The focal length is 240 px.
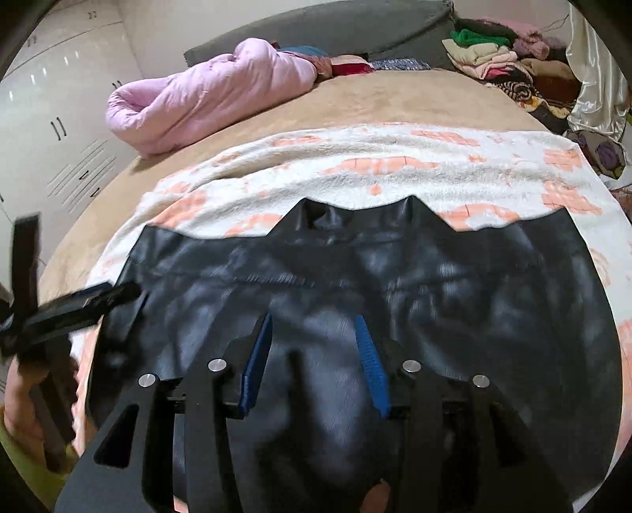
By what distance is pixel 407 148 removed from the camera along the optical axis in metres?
0.349

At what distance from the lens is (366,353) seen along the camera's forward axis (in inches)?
3.53

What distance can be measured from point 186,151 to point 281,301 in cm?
81.5

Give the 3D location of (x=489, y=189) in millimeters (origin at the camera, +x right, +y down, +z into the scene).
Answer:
(231, -93, 252)

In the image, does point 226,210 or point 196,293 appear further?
point 226,210

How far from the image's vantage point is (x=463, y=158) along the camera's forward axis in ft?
1.001

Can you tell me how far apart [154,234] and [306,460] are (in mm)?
259

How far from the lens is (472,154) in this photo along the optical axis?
1.024 ft

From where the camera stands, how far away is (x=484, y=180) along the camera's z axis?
0.263 metres

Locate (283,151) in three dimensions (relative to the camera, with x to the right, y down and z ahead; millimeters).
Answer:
(-55, -186, 388)

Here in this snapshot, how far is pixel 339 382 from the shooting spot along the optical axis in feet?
0.374

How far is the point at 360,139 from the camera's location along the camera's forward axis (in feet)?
1.277

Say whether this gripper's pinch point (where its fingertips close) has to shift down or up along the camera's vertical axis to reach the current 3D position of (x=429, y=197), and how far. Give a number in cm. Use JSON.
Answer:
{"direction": "up", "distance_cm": 11.1}

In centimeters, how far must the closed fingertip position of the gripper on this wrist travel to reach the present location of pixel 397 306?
4.7

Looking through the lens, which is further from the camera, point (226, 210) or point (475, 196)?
point (226, 210)

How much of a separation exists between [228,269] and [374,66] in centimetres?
164.9

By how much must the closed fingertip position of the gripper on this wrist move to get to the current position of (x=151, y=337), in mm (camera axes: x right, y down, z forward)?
(-142, 31, 38)

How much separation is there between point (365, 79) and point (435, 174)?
98.8 centimetres

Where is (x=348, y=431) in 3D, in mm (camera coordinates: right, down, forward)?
(16, 83, 95)

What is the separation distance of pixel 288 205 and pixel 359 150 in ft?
0.549

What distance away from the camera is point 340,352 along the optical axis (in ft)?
0.402

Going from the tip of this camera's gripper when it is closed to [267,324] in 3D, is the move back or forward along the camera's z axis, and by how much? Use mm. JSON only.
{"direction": "back", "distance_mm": 24}

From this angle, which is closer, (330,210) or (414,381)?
(414,381)

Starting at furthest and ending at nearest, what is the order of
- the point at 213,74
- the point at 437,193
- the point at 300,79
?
1. the point at 300,79
2. the point at 213,74
3. the point at 437,193

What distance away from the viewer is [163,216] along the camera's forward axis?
0.372 metres

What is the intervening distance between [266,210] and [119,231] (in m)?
0.361

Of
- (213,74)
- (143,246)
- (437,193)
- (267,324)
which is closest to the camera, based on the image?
(267,324)
